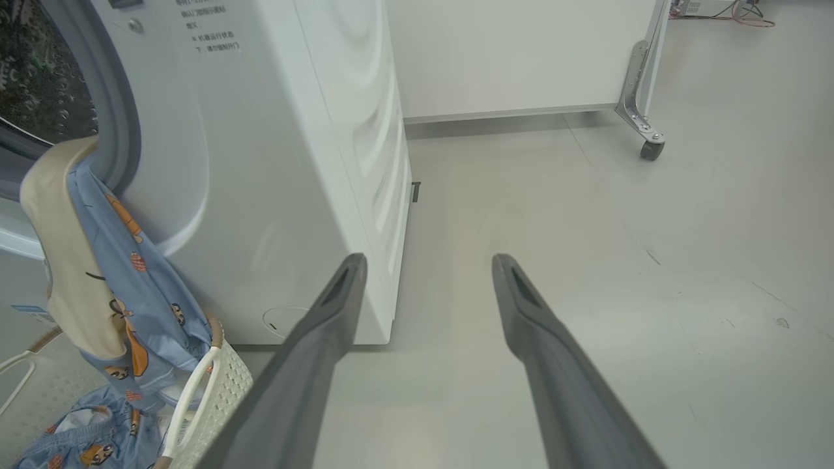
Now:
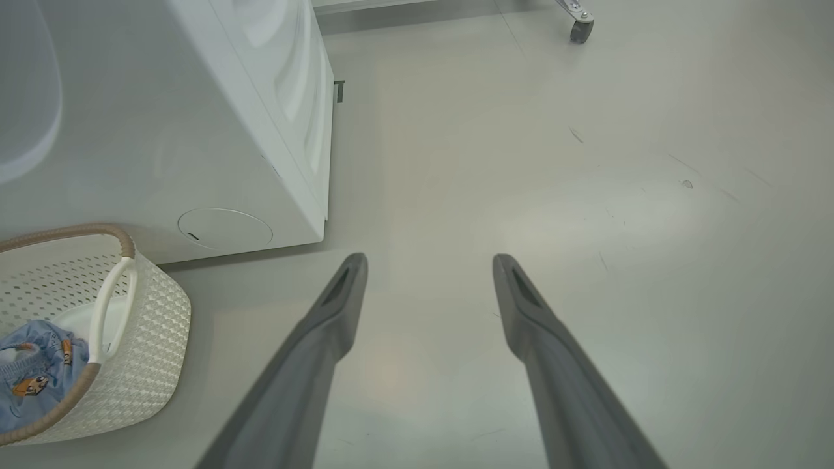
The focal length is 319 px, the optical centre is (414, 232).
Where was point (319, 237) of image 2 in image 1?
[385, 338]
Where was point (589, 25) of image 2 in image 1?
[660, 145]
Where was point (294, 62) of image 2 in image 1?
[387, 178]
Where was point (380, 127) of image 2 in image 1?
[450, 230]
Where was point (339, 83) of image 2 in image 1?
[415, 184]
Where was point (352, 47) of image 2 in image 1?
[429, 151]
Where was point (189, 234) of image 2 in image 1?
[270, 325]
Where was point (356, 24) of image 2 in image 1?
[433, 131]
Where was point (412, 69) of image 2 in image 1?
[482, 176]
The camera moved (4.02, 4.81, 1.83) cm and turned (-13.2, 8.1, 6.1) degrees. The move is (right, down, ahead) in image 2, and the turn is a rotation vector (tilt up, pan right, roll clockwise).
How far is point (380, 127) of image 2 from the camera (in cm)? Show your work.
In image 1: (450, 230)
Lens distortion: small
Corrected for the turn = (450, 230) rotated by (13.2, -8.1, -6.1) degrees = (401, 154)
Shift in y = 154 − 127 = 27 px
Pixels from centre = 154 − 232 = -78 px
Depth = (focal length × move down − pixels from centre × move ahead) ÷ shift = (319 × 4.81 − (-78) × 1.83) ÷ 27 = (1534.39 − (-142.74)) ÷ 27 = 1677.13 ÷ 27 = 62.1 cm
